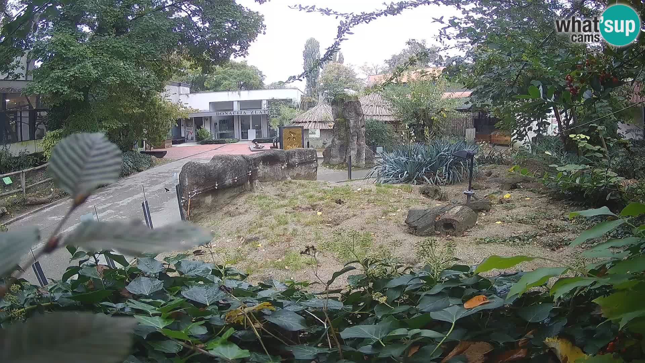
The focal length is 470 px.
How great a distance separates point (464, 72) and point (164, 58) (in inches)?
381

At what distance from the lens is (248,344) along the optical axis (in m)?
1.01

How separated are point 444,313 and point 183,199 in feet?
16.1

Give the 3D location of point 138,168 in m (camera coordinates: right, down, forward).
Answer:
(-3.88, -0.28, 9.98)

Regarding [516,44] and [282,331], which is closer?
[282,331]

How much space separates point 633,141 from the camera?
4.59 meters

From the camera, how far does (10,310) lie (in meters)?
0.93

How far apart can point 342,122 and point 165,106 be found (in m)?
5.09

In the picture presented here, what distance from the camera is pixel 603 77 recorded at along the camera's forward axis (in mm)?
1416

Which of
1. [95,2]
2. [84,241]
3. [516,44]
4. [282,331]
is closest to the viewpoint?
[84,241]

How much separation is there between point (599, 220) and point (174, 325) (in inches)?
153

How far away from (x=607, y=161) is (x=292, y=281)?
11.3 ft

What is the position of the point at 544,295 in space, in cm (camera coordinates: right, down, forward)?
(54, 28, 116)

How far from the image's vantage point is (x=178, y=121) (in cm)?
2464

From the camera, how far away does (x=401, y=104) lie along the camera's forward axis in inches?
527

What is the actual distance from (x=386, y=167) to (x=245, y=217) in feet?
11.9

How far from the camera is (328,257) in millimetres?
3613

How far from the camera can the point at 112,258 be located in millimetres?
1095

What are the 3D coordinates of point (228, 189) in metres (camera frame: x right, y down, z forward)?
(-1.22, 0.11, 6.13)

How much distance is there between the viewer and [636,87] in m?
5.21

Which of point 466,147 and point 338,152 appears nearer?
point 466,147

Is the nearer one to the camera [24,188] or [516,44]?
[516,44]

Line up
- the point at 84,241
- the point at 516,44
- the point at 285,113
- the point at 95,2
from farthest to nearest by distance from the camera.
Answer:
the point at 285,113 → the point at 95,2 → the point at 516,44 → the point at 84,241
